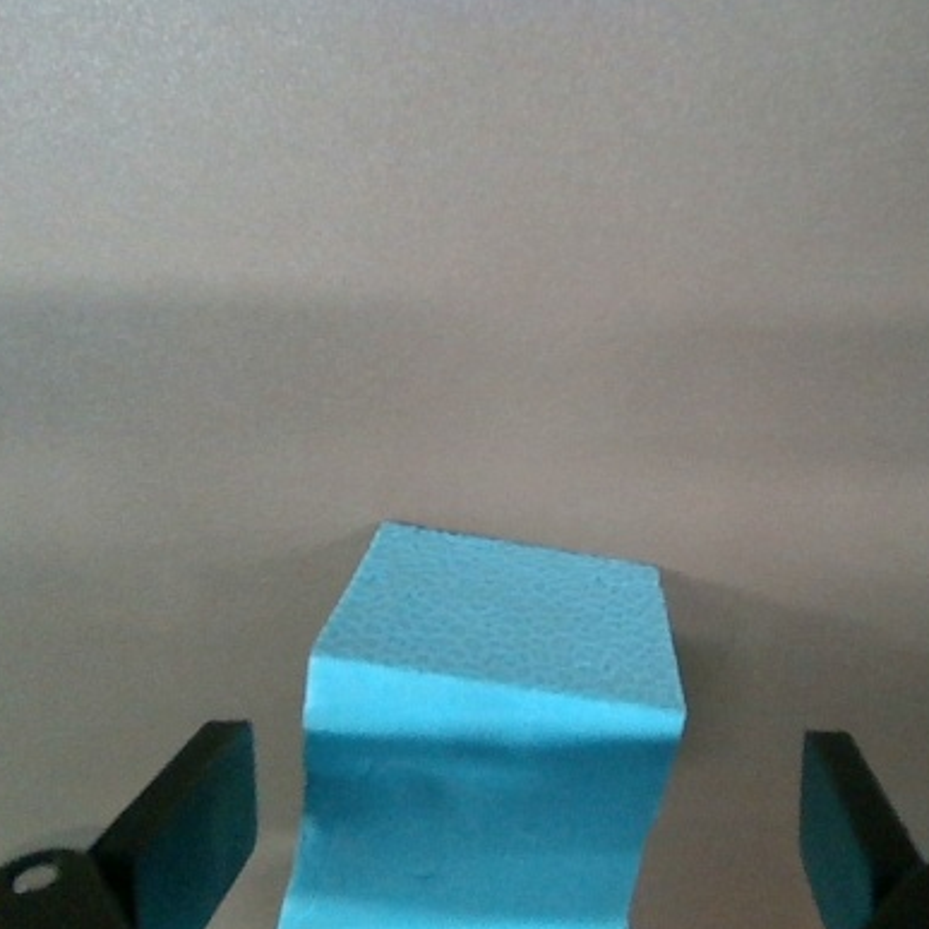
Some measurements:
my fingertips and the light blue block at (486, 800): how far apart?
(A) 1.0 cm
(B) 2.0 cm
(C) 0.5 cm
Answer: (B) 2.0 cm
